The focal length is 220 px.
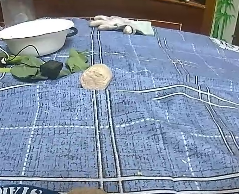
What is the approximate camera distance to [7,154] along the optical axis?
184 millimetres

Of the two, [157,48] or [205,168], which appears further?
[157,48]

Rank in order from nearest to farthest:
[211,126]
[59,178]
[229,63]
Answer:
[59,178]
[211,126]
[229,63]

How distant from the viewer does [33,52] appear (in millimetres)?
370

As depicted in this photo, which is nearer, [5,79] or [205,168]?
[205,168]

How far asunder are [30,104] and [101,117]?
92 mm

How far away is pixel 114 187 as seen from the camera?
16.6 centimetres

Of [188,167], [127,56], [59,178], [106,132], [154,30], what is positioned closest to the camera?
[59,178]

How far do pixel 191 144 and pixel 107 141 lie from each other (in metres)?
0.09

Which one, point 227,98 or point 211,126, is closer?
point 211,126

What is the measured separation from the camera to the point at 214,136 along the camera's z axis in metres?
0.24

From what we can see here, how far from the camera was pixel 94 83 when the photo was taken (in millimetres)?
281

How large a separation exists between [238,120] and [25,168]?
0.27 meters

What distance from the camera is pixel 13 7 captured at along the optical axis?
17.50 inches

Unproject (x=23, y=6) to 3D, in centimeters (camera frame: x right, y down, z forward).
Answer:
(-21.1, -23.2, 45.5)

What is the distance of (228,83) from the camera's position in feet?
1.21

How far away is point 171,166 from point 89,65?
0.23 m

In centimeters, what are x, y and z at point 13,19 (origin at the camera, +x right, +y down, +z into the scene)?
(-23.8, -20.1, 45.4)

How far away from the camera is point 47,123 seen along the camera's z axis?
228 mm

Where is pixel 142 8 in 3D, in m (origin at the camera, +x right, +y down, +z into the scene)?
(0.108, -0.388, 0.889)

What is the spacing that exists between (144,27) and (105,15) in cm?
38.8

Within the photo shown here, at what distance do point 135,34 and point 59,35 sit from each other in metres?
0.24

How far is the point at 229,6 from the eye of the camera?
3.285 ft
